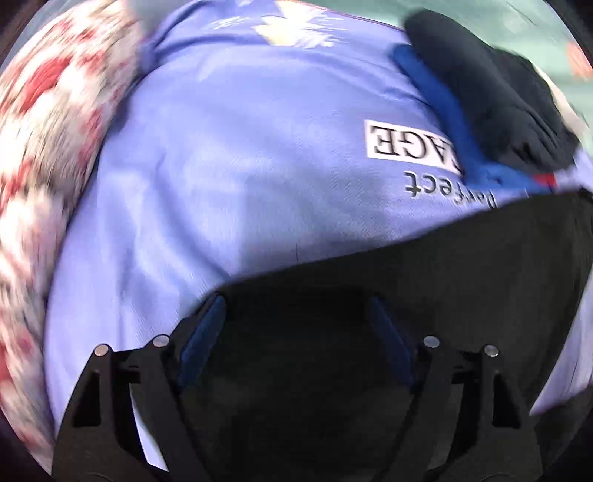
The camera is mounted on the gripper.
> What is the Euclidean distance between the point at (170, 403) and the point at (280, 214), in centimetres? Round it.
11
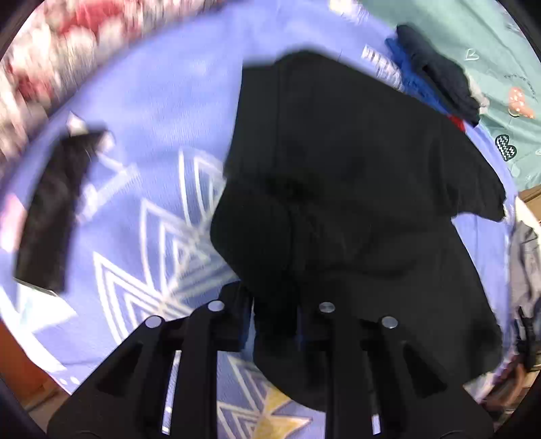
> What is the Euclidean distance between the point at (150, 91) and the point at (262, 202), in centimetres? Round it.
17
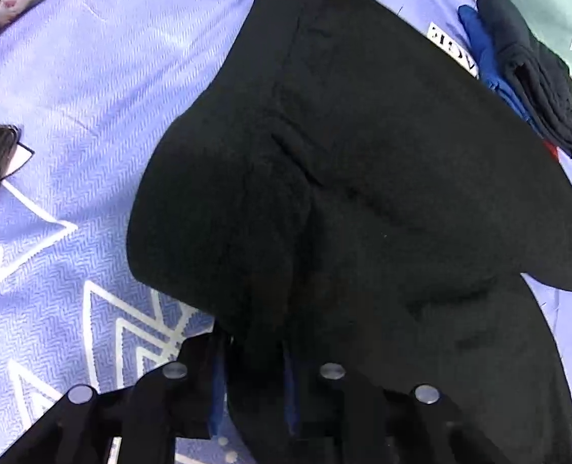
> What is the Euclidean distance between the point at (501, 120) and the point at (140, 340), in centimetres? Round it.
32
